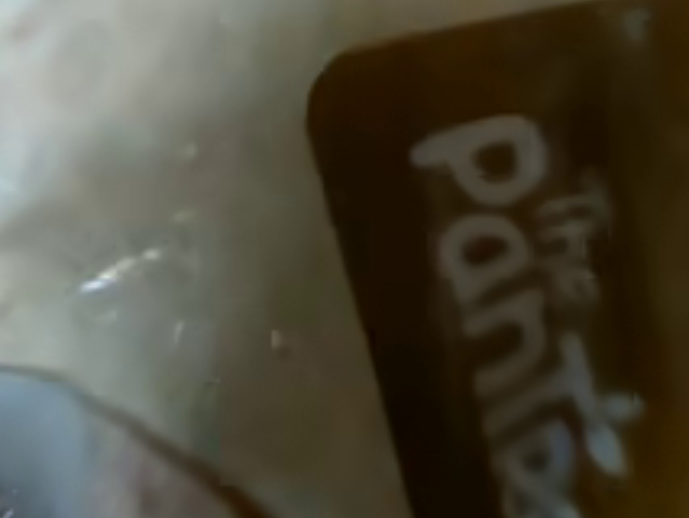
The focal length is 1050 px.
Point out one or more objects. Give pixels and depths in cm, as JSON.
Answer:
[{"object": "bag", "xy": [564, 79], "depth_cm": 11.4}, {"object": "brown label", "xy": [625, 305], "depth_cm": 11.6}]

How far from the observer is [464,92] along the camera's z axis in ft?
0.384

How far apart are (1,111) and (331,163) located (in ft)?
0.129

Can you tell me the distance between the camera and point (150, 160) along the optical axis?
5.00 inches

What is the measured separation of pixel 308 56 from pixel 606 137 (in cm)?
3.5

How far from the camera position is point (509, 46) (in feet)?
0.378

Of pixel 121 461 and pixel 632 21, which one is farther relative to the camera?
pixel 121 461

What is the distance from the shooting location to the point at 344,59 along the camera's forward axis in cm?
12.0

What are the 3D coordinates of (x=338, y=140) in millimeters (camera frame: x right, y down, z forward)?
(0, -14, 122)

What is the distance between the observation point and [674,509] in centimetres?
11.8

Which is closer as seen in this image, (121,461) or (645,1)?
(645,1)

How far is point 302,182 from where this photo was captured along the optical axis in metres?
0.124

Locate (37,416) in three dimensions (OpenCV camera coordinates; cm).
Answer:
(-3.6, 1.9, 13.4)

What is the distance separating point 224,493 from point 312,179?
1.53 inches

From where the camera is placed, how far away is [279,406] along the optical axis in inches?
5.01

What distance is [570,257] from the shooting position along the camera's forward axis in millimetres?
116
